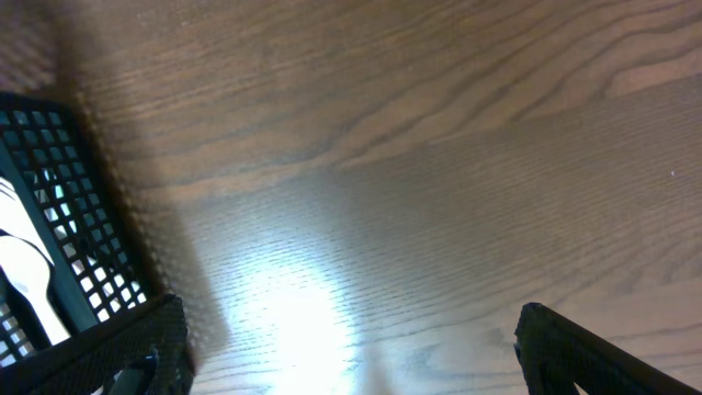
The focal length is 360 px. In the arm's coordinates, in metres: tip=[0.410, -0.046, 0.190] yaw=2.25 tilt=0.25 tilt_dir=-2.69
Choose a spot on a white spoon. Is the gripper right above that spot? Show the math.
White spoon: pixel (25, 268)
Where the gripper would land: (335, 194)
Offset right in the image ≈ -0.253 m
Offset up in the image ≈ -0.059 m
Image right, in the arm's axes = (cos(yaw), sin(yaw)) = (cos(2.25), sin(2.25)) = (-0.628, 0.778)
Image up, in the arm's axes = (-sin(yaw), cos(yaw)) = (-0.778, -0.628)
Move = offset right × image right + offset up × image up = -0.253 × (-0.628, 0.778) + (-0.059) × (-0.778, -0.628) = (0.205, -0.160) m
Target = tip + move = (0.410, -0.046) + (0.205, -0.160) = (0.615, -0.206) m
Distance to move = √(0.205² + (-0.160)²) = 0.260 m
Lined up (within 0.02 m)? 0.260 ≥ 0.02, so no
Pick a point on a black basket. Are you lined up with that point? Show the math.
Black basket: pixel (99, 285)
Where the gripper would land: (335, 194)
Offset right in the image ≈ -0.164 m
Offset up in the image ≈ -0.054 m
Image right, in the arm's axes = (cos(yaw), sin(yaw)) = (cos(2.25), sin(2.25)) = (-0.628, 0.778)
Image up, in the arm's axes = (-sin(yaw), cos(yaw)) = (-0.778, -0.628)
Move = offset right × image right + offset up × image up = -0.164 × (-0.628, 0.778) + (-0.054) × (-0.778, -0.628) = (0.145, -0.094) m
Target = tip + move = (0.410, -0.046) + (0.145, -0.094) = (0.555, -0.140) m
Distance to move = √(0.145² + (-0.094)²) = 0.173 m
Lined up (within 0.02 m)? 0.173 ≥ 0.02, so no
